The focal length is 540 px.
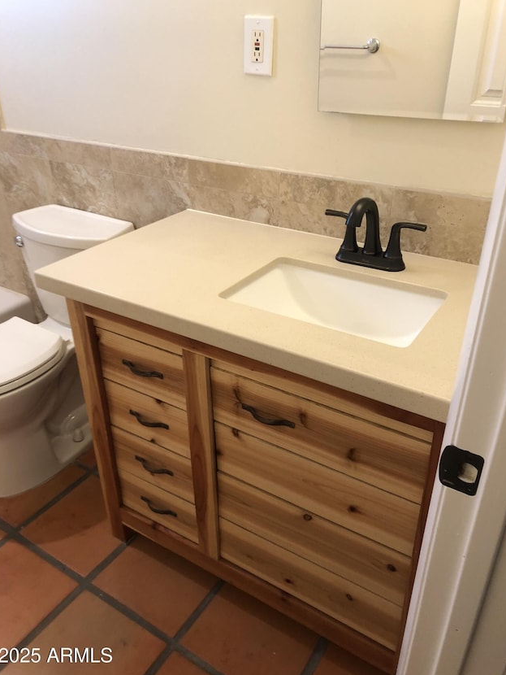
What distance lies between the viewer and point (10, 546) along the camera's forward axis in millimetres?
1635

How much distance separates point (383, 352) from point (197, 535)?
77 cm

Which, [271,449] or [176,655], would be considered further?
[176,655]

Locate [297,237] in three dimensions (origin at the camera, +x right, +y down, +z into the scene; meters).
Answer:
(0.12, -0.27, 1.44)

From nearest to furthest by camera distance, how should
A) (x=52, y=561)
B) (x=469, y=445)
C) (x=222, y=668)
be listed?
(x=469, y=445) < (x=222, y=668) < (x=52, y=561)

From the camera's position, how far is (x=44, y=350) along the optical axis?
63.5 inches

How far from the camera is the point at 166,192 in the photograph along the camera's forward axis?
1649mm

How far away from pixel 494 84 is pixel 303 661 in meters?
1.37

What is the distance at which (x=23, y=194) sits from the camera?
2015 millimetres

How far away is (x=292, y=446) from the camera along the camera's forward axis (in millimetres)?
1075

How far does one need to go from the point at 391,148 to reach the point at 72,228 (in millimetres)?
1051

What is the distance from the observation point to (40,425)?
5.82 feet

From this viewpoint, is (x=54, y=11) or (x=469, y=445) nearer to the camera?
(x=469, y=445)

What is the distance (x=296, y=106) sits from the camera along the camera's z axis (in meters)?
1.35

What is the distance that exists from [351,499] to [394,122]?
2.74 feet

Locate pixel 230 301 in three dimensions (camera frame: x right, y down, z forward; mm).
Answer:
(-46, -73, 1101)

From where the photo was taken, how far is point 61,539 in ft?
5.43

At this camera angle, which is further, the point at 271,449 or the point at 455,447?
the point at 271,449

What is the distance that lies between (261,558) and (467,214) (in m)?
0.93

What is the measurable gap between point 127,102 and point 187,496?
45.0 inches

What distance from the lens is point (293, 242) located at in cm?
141

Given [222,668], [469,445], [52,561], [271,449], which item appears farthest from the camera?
[52,561]

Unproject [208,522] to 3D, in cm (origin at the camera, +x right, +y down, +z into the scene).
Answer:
(-11, 45, 134)
